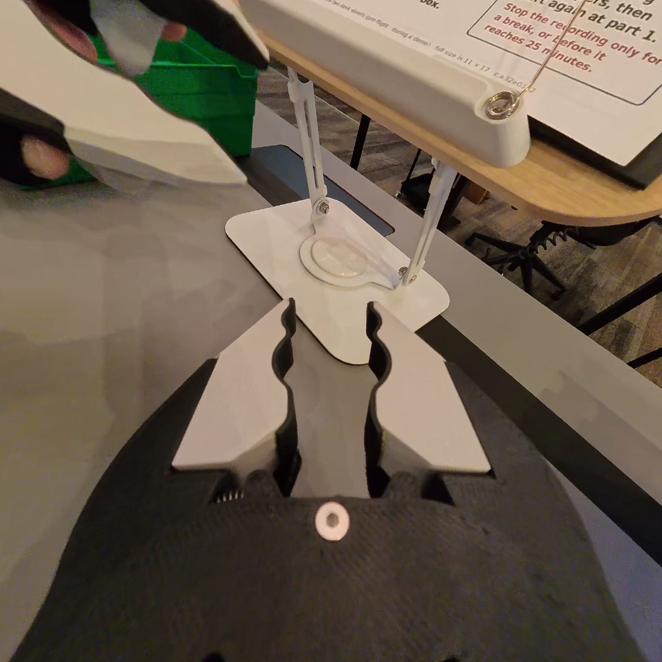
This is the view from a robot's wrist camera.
**Question:** depth check: pixel x=500, y=220 vs pixel x=480, y=561, which is farther
**Answer:** Pixel x=500, y=220 is farther.

**Question:** Can you tell how much farther the camera is from pixel x=20, y=264 than from pixel x=148, y=445?
**Answer:** About 16 cm further away.

**Question:** Is pixel x=288, y=448 farther from the camera than pixel x=194, y=213? (Y/N)
**Answer:** N.

**Question:** Distance of pixel x=152, y=47 relative to pixel x=480, y=561?
**Answer:** They're about 21 cm apart.

**Question:** Camera-to-pixel x=152, y=47 range?
**Answer:** That's 12 cm.

**Question:** Pixel x=500, y=220 and pixel x=194, y=213: distance?
**Answer:** 258 cm or so.

